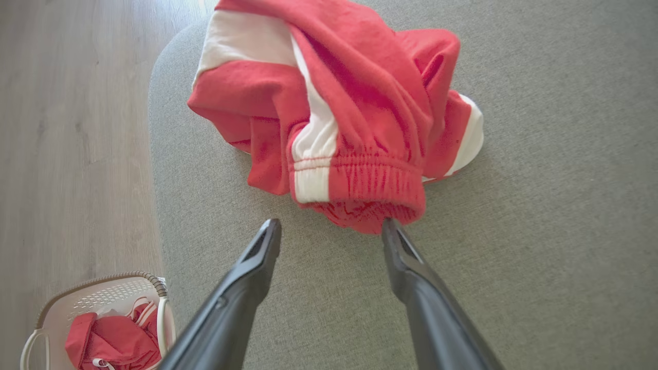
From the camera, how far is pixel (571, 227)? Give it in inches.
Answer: I'd say 7 in.
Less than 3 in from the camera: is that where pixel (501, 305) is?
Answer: no
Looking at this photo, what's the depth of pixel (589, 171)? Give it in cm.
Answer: That's 18 cm.
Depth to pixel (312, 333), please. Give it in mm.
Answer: Looks like 179 mm.
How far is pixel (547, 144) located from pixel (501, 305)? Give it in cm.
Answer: 13 cm
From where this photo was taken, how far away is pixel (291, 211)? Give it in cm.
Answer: Its depth is about 21 cm.
